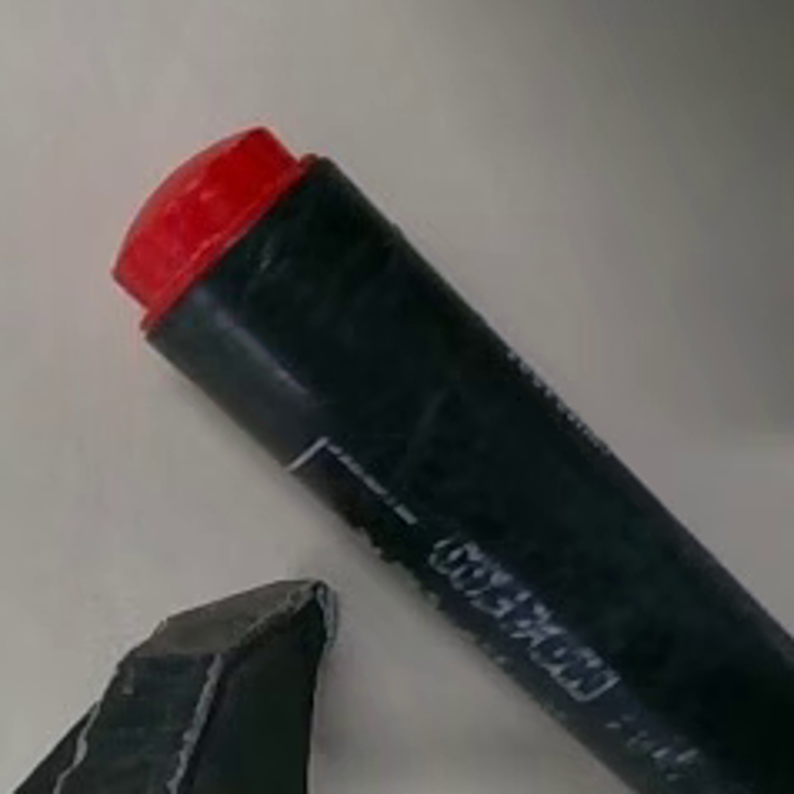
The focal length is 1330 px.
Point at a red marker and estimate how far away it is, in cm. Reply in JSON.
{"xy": [602, 625], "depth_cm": 9.8}
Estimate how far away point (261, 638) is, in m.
0.090
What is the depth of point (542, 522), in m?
0.097
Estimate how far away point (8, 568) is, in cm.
9.8
